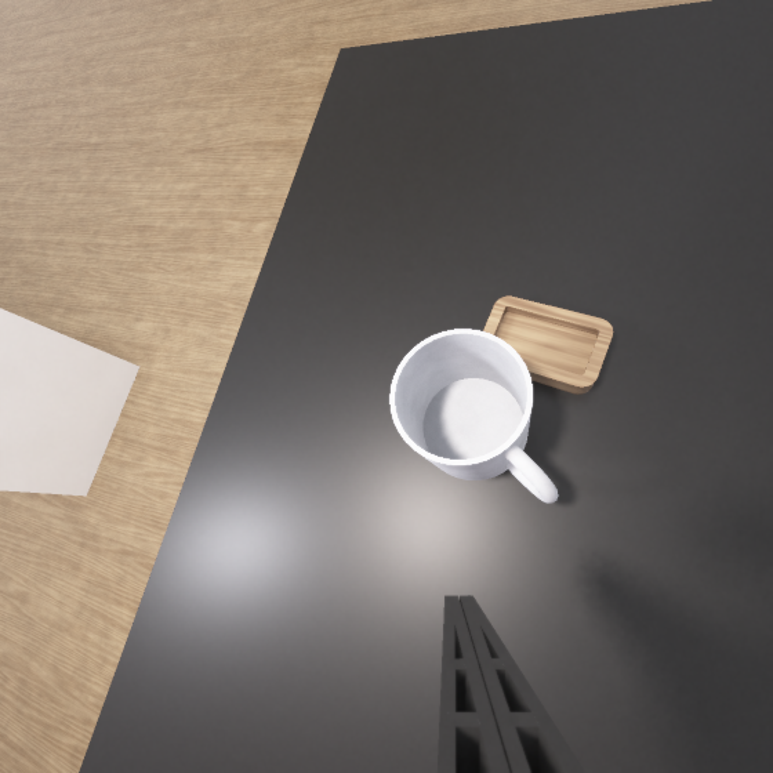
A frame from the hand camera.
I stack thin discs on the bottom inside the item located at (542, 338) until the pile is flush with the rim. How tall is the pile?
1 cm
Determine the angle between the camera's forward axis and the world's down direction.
24°
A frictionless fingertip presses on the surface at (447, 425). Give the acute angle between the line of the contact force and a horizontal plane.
90°
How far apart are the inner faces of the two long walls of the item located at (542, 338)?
4 cm
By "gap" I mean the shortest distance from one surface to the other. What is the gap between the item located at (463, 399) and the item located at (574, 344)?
1 cm
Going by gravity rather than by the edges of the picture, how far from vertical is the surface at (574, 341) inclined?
90°
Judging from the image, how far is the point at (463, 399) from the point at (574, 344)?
9 cm
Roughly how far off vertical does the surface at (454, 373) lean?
0°
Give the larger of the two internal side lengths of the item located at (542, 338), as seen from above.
7 cm
